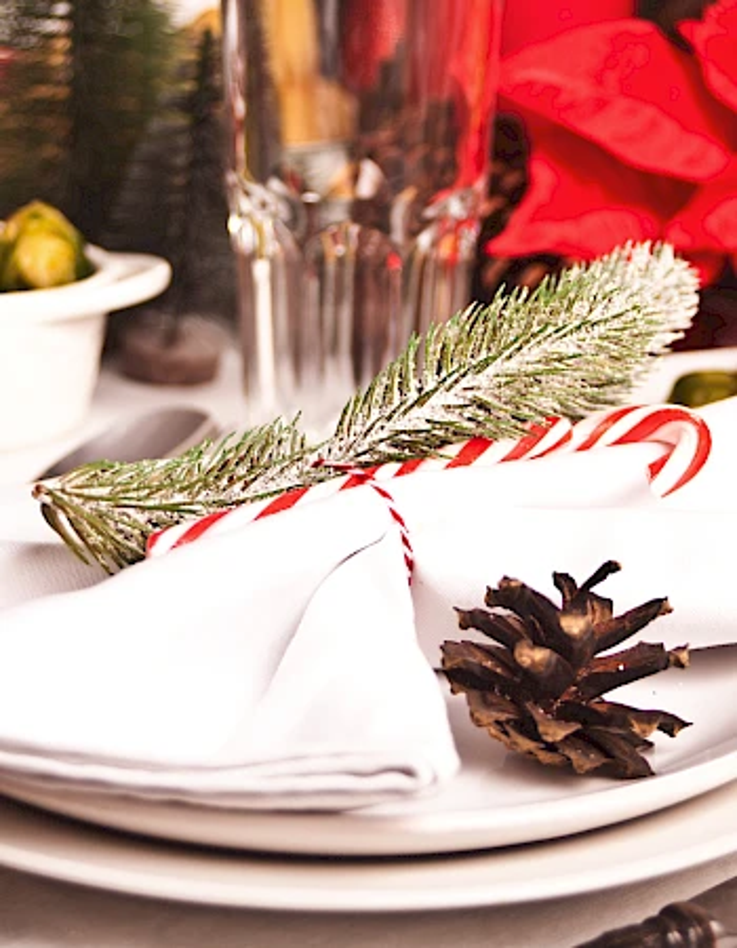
Comparing the silverware near (140, 439) with the pine cone near (563, 675), the object at greater depth is the silverware.
The span of the pine cone near (563, 675) from edge to edge is 4.6 cm.
Judging true size, the larger of the candy cane near (485, 456) and the evergreen sprig is the evergreen sprig.
